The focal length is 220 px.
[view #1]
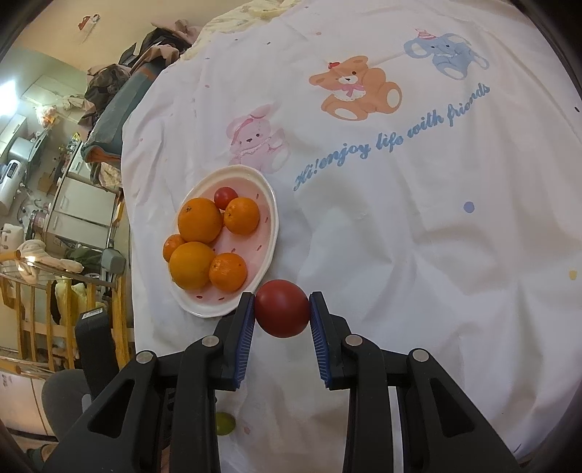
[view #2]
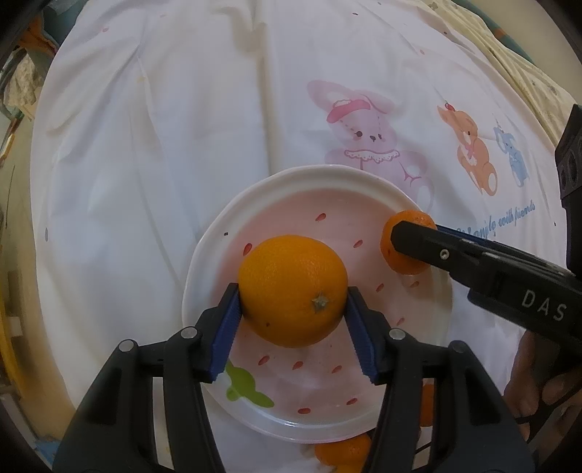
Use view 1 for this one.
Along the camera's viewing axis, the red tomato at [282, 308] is eleven centimetres out.
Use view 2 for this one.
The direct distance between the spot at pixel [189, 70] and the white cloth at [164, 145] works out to nine centimetres.
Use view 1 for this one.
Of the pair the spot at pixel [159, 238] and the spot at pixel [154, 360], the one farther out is the spot at pixel [159, 238].
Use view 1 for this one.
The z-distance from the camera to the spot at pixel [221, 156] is thirty-two centimetres.
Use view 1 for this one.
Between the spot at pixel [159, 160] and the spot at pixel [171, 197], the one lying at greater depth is the spot at pixel [159, 160].
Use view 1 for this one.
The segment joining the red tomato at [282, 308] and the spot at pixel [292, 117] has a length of twenty-five centimetres.
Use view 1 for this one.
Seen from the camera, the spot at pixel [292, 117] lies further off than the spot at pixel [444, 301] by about thirteen centimetres.
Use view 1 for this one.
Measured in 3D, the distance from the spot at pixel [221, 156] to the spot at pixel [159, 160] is twenty-one centimetres.
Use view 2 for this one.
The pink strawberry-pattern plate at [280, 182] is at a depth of fourteen centimetres.
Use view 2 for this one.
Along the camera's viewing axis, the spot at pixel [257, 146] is sixteen centimetres out.
